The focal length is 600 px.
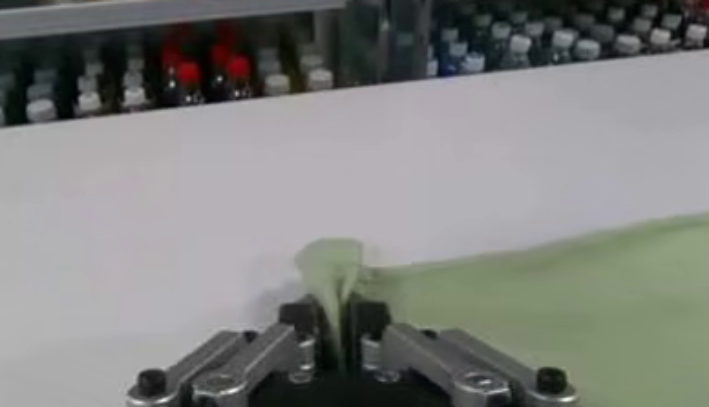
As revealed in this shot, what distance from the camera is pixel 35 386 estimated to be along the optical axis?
0.652 feet

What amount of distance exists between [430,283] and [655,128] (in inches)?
7.57

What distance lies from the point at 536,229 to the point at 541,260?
25 mm

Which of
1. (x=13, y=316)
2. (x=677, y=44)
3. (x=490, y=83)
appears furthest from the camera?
(x=677, y=44)

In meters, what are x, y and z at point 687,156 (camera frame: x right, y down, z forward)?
(0.179, -0.026, 0.343)

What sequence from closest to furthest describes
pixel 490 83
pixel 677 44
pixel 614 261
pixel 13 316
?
pixel 13 316 → pixel 614 261 → pixel 490 83 → pixel 677 44

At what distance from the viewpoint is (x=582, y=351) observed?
9.83 inches

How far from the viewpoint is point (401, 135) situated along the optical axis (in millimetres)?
348

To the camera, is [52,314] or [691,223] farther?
[691,223]

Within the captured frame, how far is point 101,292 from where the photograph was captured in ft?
0.773

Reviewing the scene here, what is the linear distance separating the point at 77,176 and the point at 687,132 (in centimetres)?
34.3

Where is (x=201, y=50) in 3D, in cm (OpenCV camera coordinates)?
(-26.0, -26.0, 99.0)

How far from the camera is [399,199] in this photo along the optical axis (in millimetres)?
297

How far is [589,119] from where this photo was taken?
373mm

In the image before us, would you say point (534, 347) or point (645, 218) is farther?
point (645, 218)

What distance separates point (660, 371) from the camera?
0.248m

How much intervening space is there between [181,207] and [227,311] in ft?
0.241

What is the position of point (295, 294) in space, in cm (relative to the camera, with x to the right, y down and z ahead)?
(-2.5, 3.7, 24.6)

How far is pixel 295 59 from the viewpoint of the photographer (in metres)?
1.052

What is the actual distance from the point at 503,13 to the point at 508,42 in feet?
0.453

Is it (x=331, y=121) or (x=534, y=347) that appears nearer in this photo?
(x=534, y=347)

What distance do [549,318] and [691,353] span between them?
56mm

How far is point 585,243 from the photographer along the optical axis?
274 millimetres
